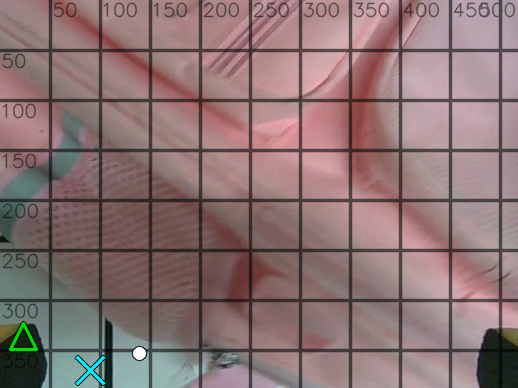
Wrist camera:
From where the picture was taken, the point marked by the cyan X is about 210 millimetres away.
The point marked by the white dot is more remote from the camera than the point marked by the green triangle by 133 millimetres.
